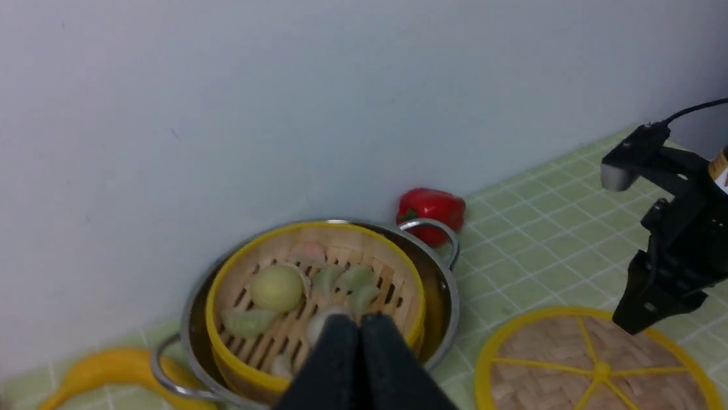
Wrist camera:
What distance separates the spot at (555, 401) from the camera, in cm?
53.5 centimetres
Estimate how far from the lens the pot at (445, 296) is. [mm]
596 millimetres
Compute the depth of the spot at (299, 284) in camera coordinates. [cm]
58.7 centimetres
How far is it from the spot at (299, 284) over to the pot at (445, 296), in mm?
149 millimetres
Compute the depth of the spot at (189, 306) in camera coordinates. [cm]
56.0 centimetres
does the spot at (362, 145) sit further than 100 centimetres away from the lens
no
